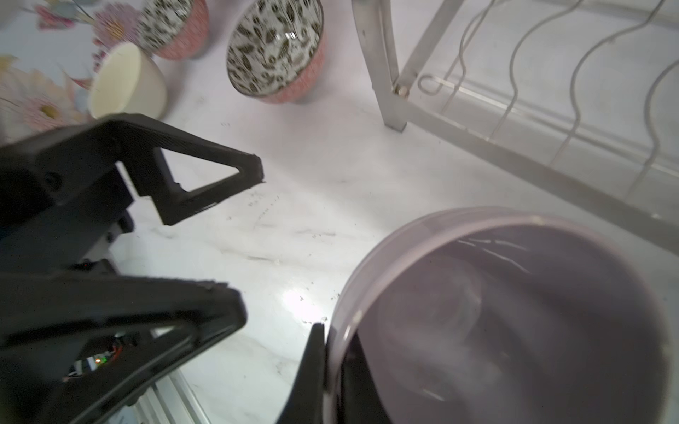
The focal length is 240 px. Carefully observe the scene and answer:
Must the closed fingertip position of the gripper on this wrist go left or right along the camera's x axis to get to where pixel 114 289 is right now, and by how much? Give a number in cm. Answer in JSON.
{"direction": "left", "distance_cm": 5.3}

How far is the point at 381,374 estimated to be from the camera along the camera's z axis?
0.375 feet

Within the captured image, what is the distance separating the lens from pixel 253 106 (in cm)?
31.3

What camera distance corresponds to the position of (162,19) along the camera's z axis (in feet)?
1.211

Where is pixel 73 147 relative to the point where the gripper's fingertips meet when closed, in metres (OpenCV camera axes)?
(-0.116, -0.073, 0.013)

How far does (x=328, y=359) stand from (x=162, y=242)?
352mm

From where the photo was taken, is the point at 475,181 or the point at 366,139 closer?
the point at 475,181

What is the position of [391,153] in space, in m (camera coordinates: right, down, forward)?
(0.060, -0.043, 0.232)

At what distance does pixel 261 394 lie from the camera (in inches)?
9.44

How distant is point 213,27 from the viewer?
0.374m

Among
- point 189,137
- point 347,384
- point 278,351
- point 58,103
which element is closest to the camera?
point 347,384

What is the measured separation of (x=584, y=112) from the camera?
0.592ft

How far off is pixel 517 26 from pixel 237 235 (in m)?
0.341

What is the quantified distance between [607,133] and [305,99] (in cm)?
26.7

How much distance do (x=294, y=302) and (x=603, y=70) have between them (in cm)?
31.7

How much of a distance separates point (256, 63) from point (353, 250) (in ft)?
0.772

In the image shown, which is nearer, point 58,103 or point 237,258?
point 237,258

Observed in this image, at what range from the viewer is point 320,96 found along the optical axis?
27.6 cm

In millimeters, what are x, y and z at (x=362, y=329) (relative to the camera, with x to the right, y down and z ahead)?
(15, 57, 111)

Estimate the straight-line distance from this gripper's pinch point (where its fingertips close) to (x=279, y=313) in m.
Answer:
0.173

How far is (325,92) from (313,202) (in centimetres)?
12.1

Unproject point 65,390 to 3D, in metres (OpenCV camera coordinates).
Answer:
(-0.079, 0.053, 0.070)

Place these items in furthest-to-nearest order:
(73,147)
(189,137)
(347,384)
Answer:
(189,137) → (73,147) → (347,384)

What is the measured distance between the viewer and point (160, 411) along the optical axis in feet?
0.920

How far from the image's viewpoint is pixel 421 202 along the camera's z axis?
21.4cm

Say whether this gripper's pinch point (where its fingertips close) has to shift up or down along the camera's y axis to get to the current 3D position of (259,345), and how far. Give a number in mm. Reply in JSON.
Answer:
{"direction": "down", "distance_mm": 93}

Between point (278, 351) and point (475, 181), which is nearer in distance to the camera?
point (475, 181)
